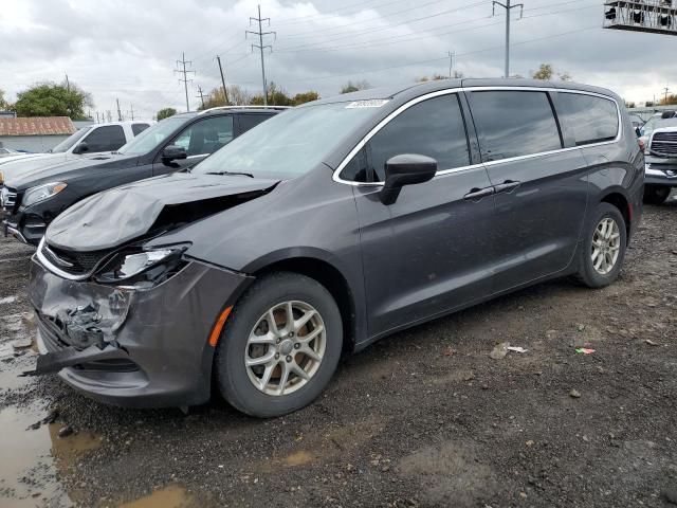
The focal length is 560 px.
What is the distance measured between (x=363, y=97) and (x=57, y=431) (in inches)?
108

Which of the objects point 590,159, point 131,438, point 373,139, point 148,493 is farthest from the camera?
point 590,159

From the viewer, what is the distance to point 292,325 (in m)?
2.97

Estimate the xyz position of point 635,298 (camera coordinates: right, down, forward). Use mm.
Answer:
(2512, 381, 4758)

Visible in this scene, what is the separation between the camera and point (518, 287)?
13.9 feet

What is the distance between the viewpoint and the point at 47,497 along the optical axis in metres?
2.46

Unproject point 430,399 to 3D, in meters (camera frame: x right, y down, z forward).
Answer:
(0.52, 0.82, 3.18)

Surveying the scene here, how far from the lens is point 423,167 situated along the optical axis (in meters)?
3.17

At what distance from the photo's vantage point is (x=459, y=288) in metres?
3.73

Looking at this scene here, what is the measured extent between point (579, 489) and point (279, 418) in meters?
1.48

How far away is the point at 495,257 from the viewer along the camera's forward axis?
3928 millimetres

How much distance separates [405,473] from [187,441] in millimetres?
1114

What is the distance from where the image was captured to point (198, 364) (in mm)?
2684

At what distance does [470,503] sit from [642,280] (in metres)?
3.82

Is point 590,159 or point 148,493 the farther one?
point 590,159

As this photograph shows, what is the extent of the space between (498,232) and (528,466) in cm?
177

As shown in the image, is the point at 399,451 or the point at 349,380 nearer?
the point at 399,451

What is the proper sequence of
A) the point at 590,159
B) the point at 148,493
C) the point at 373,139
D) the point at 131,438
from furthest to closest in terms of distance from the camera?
the point at 590,159
the point at 373,139
the point at 131,438
the point at 148,493

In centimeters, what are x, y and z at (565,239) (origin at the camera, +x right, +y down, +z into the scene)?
(180, -11, 446)

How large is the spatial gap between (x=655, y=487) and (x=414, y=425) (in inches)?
42.9

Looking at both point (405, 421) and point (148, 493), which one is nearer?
point (148, 493)

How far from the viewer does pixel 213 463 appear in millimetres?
2650

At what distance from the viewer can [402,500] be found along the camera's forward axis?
7.70 ft
